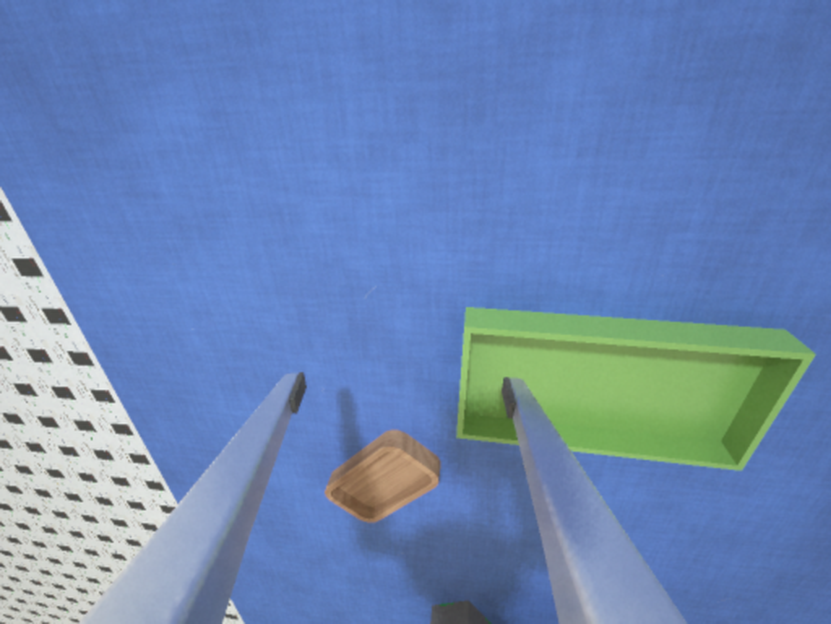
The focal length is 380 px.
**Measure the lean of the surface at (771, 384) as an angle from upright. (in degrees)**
0

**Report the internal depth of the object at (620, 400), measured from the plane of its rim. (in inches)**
0.5

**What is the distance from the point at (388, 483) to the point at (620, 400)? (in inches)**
5.3

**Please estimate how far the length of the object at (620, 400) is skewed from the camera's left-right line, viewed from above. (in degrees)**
0

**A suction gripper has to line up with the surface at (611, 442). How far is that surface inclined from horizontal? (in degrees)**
89

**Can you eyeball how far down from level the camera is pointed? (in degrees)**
59

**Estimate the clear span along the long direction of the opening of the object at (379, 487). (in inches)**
2.4

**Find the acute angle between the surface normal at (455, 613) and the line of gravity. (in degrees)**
90

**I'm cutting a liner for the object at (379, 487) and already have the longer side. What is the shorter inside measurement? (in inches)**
1.3

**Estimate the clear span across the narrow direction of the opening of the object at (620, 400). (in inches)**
2.2

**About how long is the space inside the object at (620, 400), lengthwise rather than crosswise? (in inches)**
4.6

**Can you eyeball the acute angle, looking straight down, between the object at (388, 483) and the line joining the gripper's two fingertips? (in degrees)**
50

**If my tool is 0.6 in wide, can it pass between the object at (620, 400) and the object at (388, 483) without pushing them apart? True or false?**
true

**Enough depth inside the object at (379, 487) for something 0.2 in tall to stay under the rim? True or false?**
true

